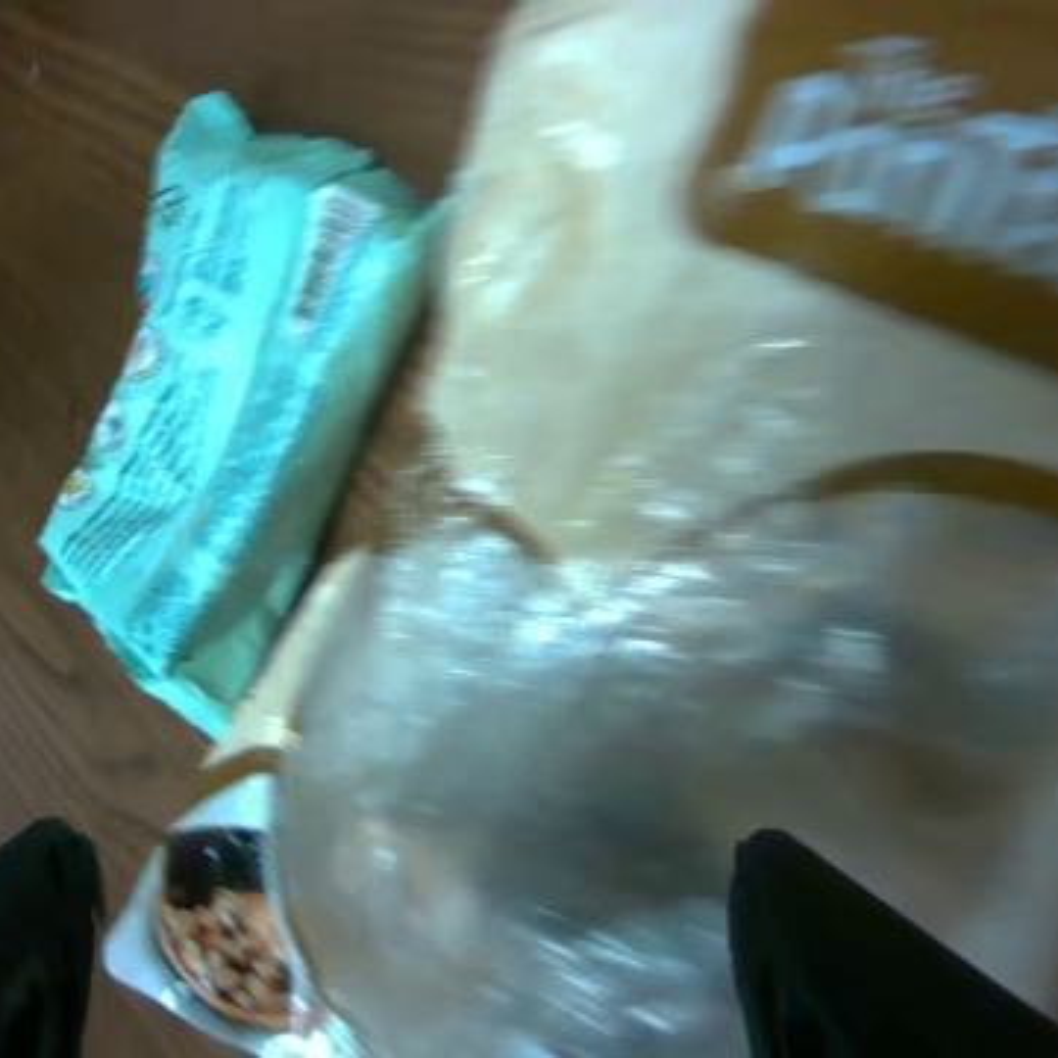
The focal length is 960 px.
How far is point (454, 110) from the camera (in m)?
0.188
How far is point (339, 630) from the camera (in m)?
0.153
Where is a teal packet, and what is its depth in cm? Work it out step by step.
Position in the image: (289, 230)
Endpoints: (144, 688), (317, 138)
Size in the image = √((317 − 144)² + (688 − 138)²) = 577 px
Real size ≈ 12.2 cm
Depth = focal length × real size / size in the image = 960 × 12.2 / 577 = 20.3 cm
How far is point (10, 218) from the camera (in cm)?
30.0
